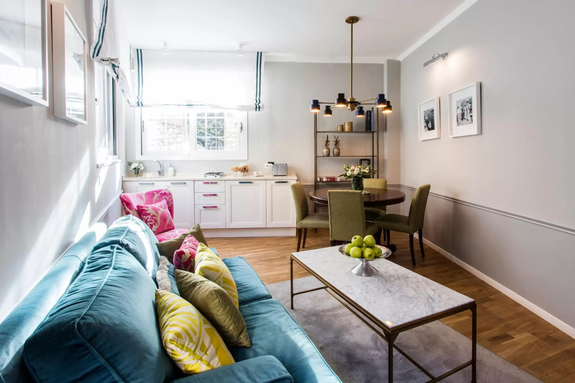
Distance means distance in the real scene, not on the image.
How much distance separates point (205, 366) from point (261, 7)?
345 centimetres

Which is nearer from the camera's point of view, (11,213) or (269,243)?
(11,213)

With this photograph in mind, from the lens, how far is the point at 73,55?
6.08 ft

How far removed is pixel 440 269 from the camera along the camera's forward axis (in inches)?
134

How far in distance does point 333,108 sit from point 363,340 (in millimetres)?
3782

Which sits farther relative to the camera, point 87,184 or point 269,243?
point 269,243

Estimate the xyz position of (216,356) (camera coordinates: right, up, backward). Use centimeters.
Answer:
(-24, -56, -111)

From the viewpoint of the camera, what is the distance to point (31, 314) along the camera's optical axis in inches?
34.4

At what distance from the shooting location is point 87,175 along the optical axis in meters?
2.25

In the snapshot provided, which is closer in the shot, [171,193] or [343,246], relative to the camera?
[343,246]

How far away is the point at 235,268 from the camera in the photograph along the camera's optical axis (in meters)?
2.25

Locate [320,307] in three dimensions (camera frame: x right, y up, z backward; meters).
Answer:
(0.26, -0.91, -2.56)

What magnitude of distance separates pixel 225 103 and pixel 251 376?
4416 mm

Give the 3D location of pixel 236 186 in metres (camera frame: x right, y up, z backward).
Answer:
(-0.73, 0.07, -4.70)

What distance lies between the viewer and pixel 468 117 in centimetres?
329

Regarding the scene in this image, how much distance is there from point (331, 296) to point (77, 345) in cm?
213

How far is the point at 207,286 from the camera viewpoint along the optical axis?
1351 millimetres

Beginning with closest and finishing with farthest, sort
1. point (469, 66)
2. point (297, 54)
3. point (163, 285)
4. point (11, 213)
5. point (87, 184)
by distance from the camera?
point (11, 213) < point (163, 285) < point (87, 184) < point (469, 66) < point (297, 54)

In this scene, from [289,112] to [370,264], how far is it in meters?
3.46

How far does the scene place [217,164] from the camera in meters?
5.06

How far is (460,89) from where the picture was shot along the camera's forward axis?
11.2 feet

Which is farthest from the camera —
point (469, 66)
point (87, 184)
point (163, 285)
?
point (469, 66)

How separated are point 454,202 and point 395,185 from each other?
5.24ft
